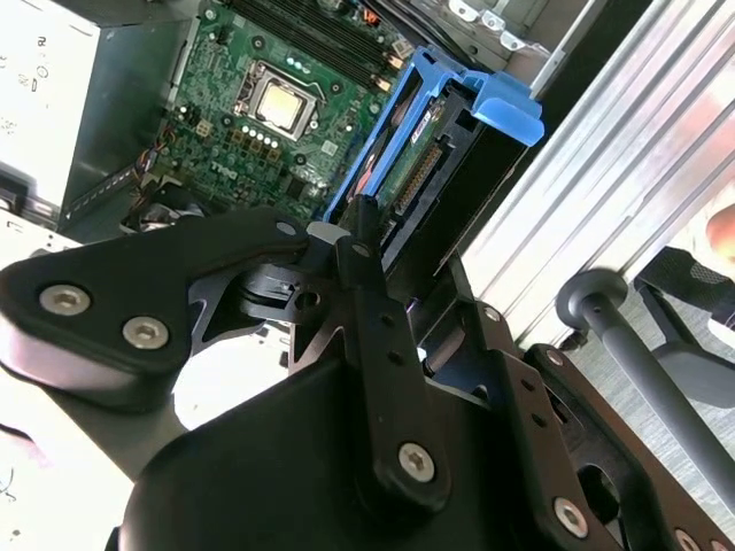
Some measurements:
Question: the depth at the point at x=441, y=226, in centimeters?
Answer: 14 cm

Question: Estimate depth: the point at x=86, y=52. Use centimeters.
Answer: 26 cm

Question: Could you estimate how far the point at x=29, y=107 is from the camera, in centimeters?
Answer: 28 cm

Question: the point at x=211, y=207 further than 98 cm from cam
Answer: no

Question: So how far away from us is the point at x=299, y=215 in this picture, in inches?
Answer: 18 in

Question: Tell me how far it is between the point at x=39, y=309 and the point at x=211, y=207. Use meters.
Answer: 0.36 m

